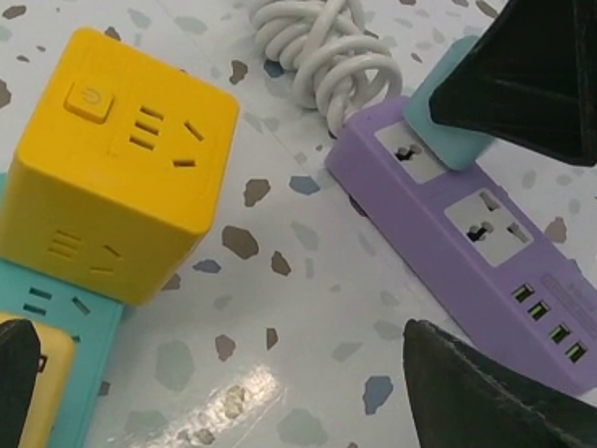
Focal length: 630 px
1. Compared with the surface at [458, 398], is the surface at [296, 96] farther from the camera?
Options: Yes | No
Yes
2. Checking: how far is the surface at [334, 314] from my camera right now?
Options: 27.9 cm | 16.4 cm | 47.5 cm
27.9 cm
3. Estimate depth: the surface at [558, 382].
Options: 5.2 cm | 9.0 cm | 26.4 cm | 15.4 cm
26.4 cm
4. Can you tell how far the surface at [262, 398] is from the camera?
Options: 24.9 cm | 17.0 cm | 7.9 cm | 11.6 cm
24.9 cm
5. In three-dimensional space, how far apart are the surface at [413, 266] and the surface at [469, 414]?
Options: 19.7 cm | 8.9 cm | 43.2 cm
19.7 cm
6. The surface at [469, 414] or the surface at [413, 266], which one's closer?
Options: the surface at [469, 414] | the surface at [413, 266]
the surface at [469, 414]
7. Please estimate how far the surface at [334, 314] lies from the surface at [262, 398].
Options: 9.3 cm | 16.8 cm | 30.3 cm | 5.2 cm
5.2 cm
